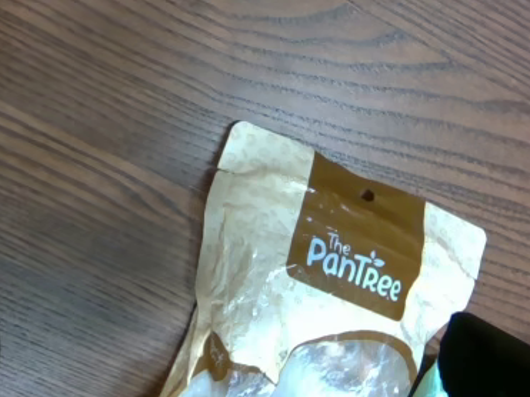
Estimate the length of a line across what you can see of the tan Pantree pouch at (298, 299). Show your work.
Physical size ≈ 12.4 cm
Edge pixels: (197, 272), (432, 335)
Size in the image = sqrt((432 - 197)^2 + (335 - 272)^2) = 243 px
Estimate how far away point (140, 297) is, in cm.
23.9
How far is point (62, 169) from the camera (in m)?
0.23
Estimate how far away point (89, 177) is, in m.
0.23
